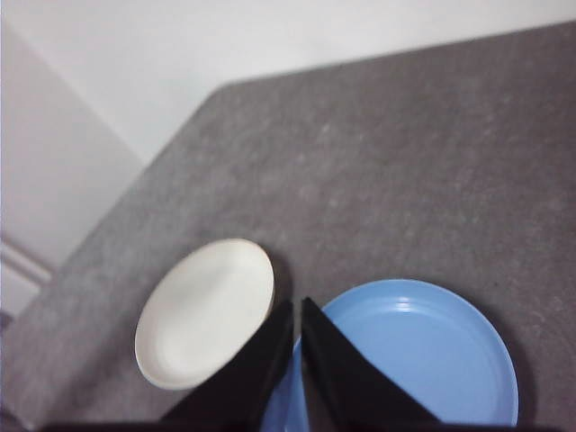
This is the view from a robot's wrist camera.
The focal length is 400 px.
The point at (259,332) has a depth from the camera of 4 in.
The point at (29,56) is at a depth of 47 in.
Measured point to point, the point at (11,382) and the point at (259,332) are 28 in apart.
